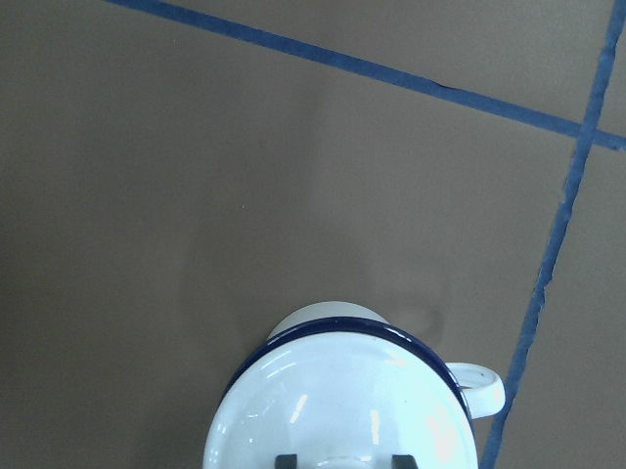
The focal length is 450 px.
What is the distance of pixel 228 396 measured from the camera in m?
0.176

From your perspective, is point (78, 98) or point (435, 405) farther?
point (78, 98)

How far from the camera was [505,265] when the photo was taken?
28.7cm

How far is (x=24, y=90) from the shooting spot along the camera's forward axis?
29.1 cm

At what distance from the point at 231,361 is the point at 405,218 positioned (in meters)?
0.143

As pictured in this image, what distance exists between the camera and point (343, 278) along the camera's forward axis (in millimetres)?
288

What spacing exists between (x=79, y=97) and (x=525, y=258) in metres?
0.302

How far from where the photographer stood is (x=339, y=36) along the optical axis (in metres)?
0.287

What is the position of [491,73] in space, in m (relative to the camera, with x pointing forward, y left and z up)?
(0.286, -0.112, 0.103)

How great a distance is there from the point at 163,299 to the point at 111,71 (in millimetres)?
149

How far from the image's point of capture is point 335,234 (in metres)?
0.288

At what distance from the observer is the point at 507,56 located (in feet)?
0.936

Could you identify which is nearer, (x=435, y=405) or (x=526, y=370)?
(x=435, y=405)

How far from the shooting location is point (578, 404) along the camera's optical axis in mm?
286

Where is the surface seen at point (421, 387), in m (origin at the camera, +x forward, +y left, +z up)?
(0.169, -0.040, -0.056)

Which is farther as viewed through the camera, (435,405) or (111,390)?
(111,390)

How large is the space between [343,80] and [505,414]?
23.5 cm

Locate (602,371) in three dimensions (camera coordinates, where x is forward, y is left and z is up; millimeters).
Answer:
(286, -183, -86)

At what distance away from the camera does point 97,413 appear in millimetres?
291

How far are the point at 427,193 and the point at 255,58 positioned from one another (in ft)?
0.456

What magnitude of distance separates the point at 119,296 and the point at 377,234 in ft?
0.554
